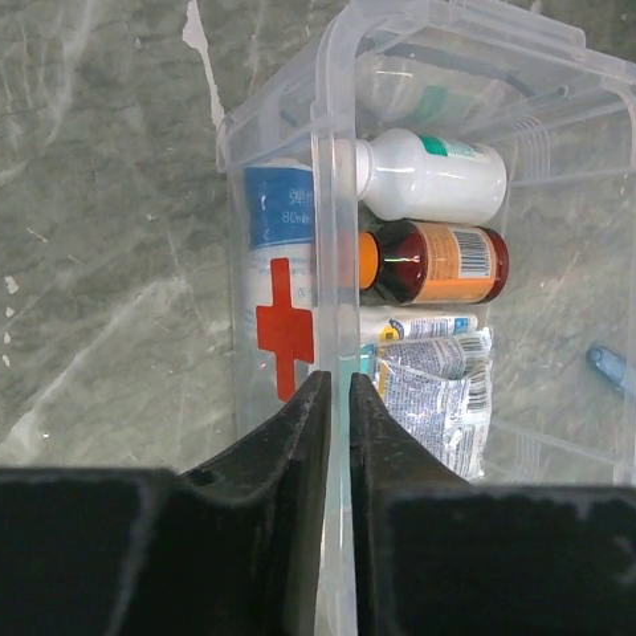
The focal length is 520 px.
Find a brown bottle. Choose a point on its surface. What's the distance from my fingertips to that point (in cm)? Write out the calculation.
Where the fingertips would meet: pixel (366, 386), depth ~ 14.9 cm
Brown bottle: pixel (414, 264), depth ~ 25.7 cm
Ahead = object depth - fingertip depth = 25.7 - 14.9 = 10.8 cm
Right of the fingertips ~ 2.5 cm
Down from the fingertips ~ -4.7 cm
Distance = sqrt(ahead**2 + right**2 + down**2) = sqrt(10.8**2 + 2.5**2 + (-4.7)**2) = 12.0 cm
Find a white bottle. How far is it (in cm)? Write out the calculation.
Position in the image: (418, 178)
Opposite edges: (428, 221), (432, 136)
Apparent size = sqrt((432 - 428)**2 + (221 - 136)**2) = 85 px
True size ~ 4.2 cm
Depth = focal length * true size / apparent size = 520 * 4.2 / 85 = 25.7 cm
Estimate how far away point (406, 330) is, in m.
0.283
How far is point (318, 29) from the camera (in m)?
0.264
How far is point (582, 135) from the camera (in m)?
0.244
